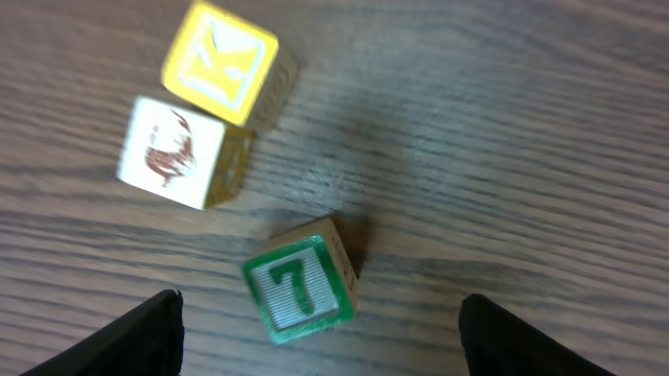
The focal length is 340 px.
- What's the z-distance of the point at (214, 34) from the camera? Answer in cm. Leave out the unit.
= 10.4
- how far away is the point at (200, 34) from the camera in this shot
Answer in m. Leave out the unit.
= 0.104
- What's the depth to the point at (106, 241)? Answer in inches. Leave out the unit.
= 5.8
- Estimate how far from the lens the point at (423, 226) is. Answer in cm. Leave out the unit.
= 13.2
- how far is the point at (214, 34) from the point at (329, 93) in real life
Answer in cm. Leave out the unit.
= 4.6
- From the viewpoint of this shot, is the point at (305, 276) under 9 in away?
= Yes.
